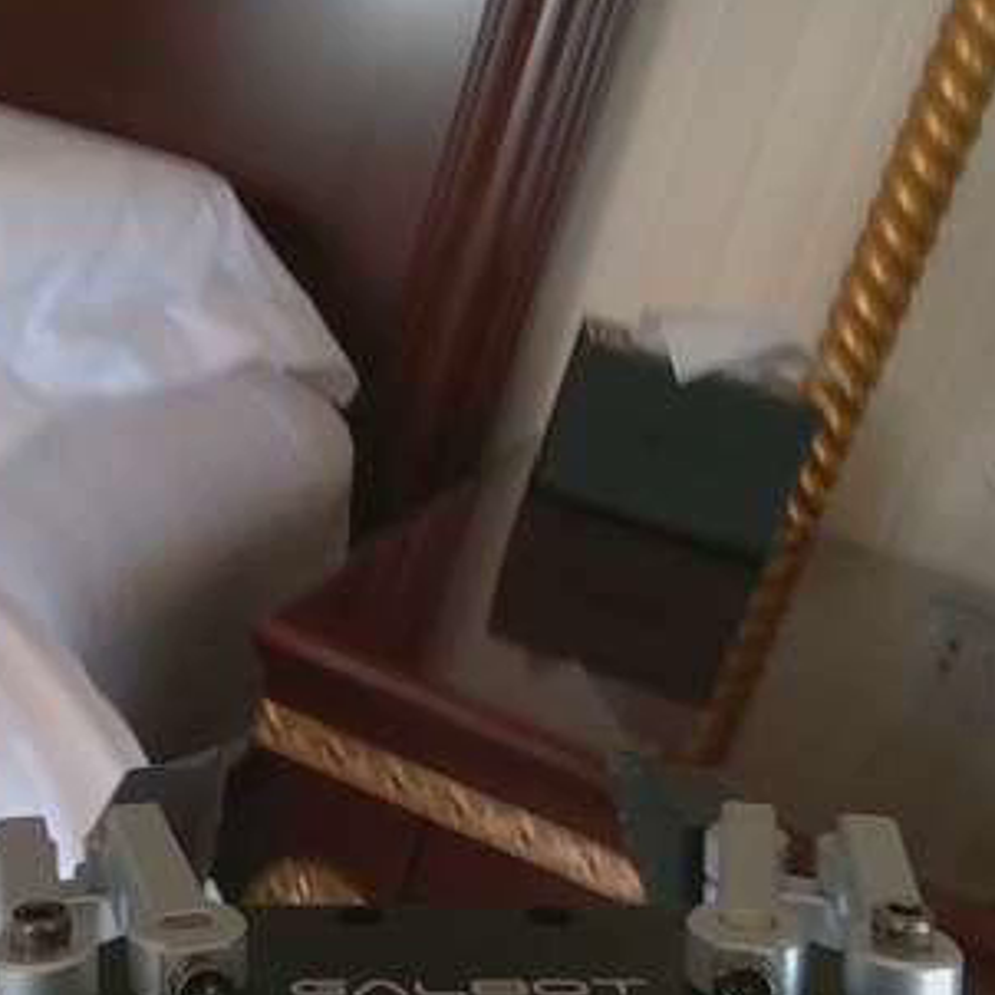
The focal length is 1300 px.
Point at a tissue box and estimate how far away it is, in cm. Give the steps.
Position in the image: (700, 456)
Edge pixels: (643, 526), (698, 378)
Size in pixels = sqrt((698 - 643)^2 + (526 - 378)^2) = 158 px
Physical size ≈ 9.6 cm
Distance = focal length * physical size / size in pixels = 1300 * 9.6 / 158 = 79.0 cm
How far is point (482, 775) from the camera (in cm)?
54.0
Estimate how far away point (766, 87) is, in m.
0.92
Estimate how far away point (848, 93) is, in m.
0.91
